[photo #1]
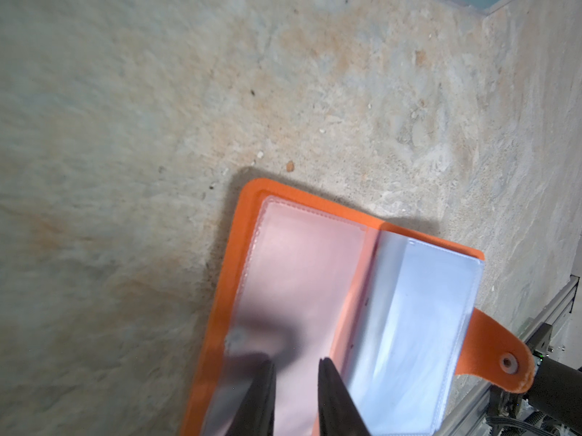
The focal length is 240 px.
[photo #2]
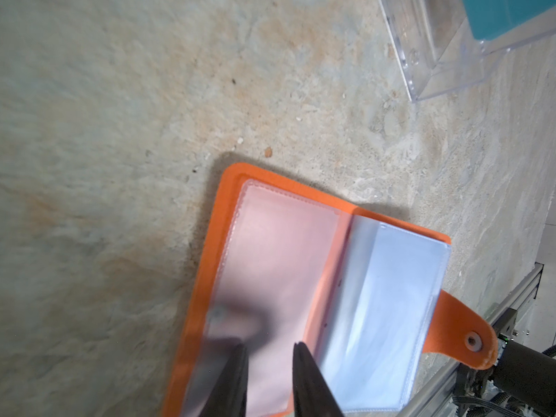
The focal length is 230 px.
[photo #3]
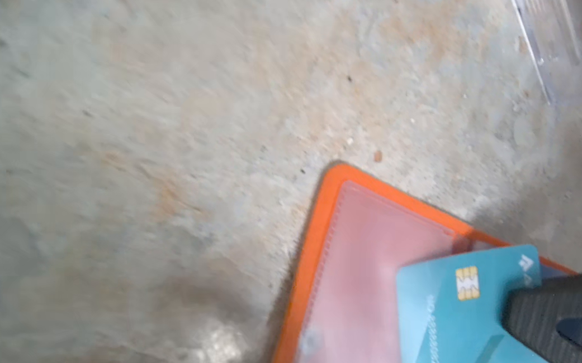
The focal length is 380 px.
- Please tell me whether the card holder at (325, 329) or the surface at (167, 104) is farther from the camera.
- the card holder at (325, 329)
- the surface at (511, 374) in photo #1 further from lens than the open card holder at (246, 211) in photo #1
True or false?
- True
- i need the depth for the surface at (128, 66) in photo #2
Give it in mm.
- Roughly 63 millimeters from the viewpoint.
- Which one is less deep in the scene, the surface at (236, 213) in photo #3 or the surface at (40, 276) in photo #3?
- The surface at (40, 276) in photo #3.
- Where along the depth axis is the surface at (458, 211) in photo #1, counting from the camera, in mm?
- That's 166 millimeters.
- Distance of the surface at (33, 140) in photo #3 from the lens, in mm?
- It's 79 millimeters away.
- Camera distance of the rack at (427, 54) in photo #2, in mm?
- 144 millimeters, roughly.
